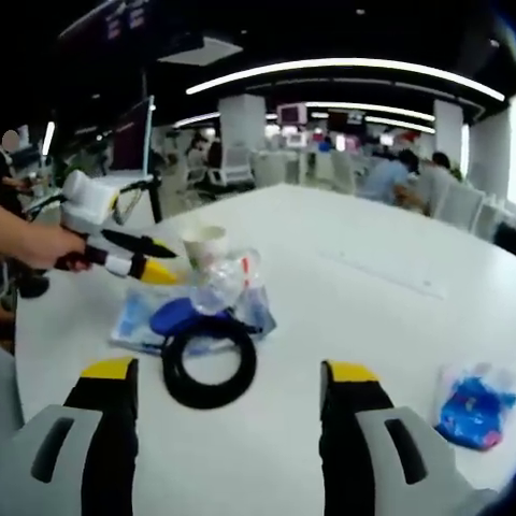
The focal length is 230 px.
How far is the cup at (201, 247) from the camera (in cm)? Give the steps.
Physical span ≈ 6.5 cm
Edge pixels: (187, 252), (227, 239)
Apparent span = √((227 - 187)² + (252 - 239)²) = 42 px
Depth = focal length · physical span / apparent span = 230 · 6.5 / 42 = 35.6 cm
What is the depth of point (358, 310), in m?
0.29
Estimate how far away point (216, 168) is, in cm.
325.7
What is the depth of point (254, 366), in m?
0.23
